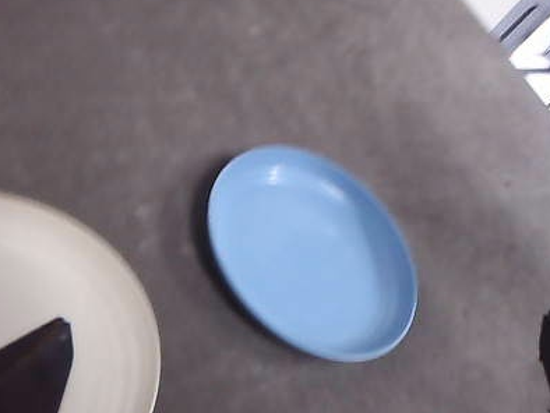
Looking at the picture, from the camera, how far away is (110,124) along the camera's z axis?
513 mm

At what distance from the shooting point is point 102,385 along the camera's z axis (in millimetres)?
391

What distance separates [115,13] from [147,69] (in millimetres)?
68

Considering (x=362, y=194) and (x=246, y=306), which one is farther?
(x=362, y=194)

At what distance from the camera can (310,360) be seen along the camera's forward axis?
480mm

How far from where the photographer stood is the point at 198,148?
54.8 centimetres

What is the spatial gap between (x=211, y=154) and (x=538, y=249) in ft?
1.381

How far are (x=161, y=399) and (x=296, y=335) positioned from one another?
10.9cm

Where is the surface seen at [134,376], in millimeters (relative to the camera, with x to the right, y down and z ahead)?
(-86, 104, 401)

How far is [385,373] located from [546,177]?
47.8 cm

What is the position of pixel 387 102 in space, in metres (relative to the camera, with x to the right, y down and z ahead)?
(0.136, -0.126, 0.755)

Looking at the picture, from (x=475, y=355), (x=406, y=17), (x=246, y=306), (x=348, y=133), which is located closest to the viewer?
(x=246, y=306)

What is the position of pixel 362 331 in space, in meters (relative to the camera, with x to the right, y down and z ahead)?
(0.070, 0.100, 0.507)

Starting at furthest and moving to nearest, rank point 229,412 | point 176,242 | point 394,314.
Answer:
point 394,314
point 176,242
point 229,412

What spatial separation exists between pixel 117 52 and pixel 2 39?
94 mm

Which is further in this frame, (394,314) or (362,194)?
(362,194)

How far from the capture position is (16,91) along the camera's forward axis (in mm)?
484

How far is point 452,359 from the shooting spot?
1.840 ft

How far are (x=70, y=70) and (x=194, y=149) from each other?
0.118 meters

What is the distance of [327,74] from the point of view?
2.366 ft

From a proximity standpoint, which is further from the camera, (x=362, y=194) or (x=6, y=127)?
(x=362, y=194)

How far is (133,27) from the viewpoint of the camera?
0.594 meters

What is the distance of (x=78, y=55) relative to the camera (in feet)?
1.764
